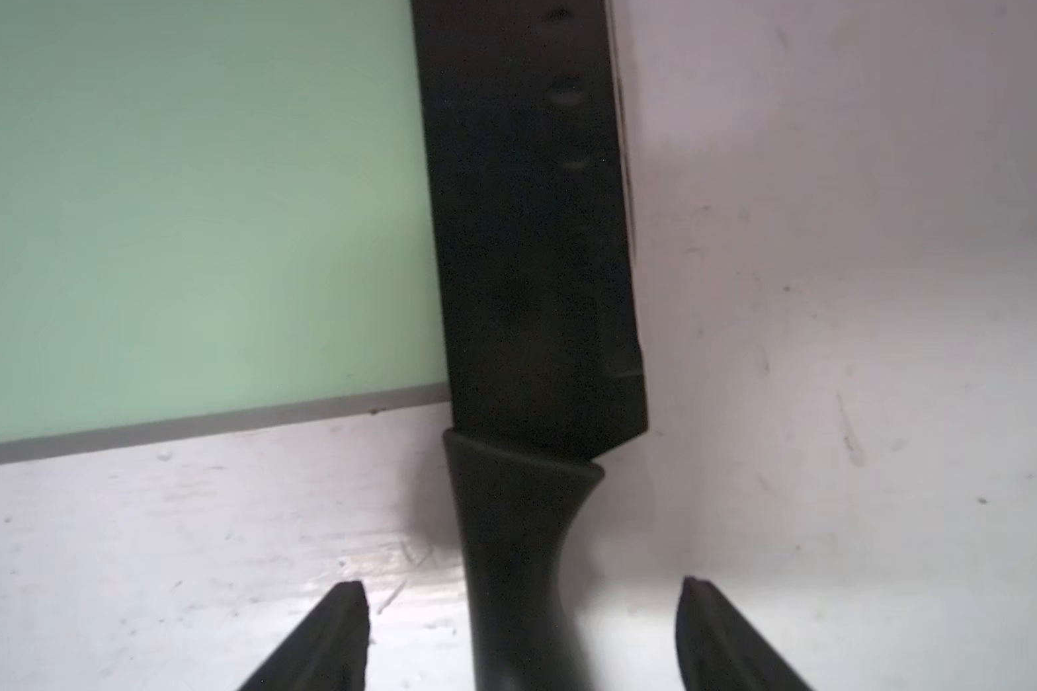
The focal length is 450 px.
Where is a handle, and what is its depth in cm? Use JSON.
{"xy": [522, 491], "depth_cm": 9.3}
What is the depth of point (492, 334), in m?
0.104
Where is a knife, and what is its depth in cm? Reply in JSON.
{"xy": [514, 47], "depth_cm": 9.9}
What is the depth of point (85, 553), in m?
0.119
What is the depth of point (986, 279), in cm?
10.6
